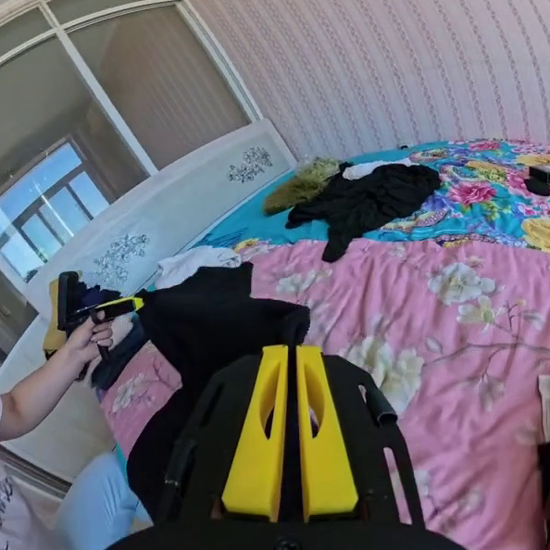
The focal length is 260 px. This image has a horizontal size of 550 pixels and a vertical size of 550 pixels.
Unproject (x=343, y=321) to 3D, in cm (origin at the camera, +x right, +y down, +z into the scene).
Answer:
(15.5, 10.1, 56.5)

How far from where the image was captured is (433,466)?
0.239 m

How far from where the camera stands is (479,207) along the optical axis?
698mm

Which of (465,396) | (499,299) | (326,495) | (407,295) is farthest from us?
(407,295)

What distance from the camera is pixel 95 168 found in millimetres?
1482

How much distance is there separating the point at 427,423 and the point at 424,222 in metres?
0.660

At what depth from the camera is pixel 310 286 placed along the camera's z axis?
28.34 inches

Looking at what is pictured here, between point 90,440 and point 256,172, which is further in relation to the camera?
point 256,172

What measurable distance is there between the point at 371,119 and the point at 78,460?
3212mm

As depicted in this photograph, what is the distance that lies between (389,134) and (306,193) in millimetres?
901

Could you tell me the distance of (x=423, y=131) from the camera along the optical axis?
149.8 cm

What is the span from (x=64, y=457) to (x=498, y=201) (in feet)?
8.970

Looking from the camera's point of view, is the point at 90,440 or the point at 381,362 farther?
the point at 90,440

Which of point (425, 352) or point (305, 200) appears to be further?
point (305, 200)

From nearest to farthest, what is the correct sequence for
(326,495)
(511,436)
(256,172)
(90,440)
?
(326,495)
(511,436)
(90,440)
(256,172)

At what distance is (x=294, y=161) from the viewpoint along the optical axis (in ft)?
7.499

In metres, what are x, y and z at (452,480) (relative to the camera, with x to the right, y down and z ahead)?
(0.235, 0.248, 0.213)

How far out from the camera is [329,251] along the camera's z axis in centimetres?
83.1

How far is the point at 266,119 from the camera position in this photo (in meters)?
2.127

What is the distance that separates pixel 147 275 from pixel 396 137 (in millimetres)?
1892

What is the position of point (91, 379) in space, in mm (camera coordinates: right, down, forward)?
(-773, 378, 862)

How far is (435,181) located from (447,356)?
83.7cm

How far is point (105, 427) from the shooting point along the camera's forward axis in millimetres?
1414
